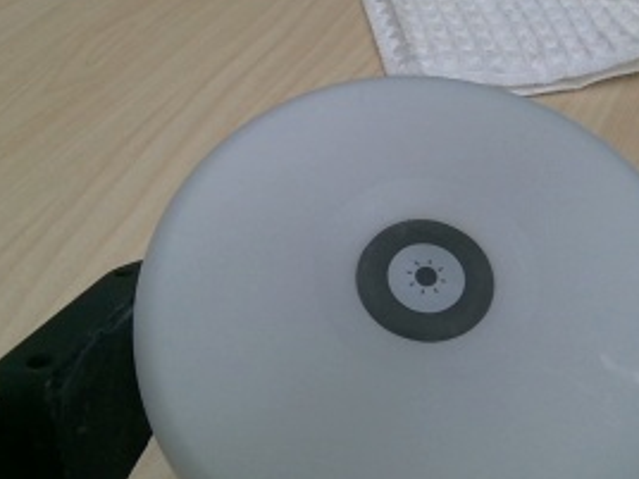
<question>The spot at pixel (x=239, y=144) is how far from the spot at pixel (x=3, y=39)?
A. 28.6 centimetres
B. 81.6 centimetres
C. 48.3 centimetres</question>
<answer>A</answer>
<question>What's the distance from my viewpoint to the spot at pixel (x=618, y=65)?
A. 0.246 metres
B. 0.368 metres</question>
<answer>A</answer>
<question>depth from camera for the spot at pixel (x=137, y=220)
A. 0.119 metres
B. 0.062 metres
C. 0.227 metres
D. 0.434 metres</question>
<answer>C</answer>
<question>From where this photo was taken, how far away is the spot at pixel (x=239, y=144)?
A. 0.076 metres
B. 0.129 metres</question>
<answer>A</answer>
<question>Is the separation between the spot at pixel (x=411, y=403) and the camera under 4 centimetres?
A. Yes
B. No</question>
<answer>B</answer>
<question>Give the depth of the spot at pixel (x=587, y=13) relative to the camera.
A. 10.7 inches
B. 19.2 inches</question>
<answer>A</answer>
